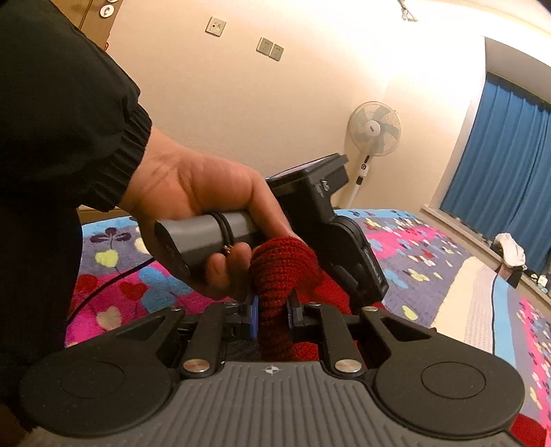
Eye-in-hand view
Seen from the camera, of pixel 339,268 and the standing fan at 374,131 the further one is the standing fan at 374,131.
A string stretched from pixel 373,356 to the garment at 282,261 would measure 6.8 cm.
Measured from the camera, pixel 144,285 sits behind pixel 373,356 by 21.0 cm.
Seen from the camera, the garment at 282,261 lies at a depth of 12.8 cm.
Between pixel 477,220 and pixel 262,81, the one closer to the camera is pixel 262,81.
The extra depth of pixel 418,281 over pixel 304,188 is 37.6 cm.
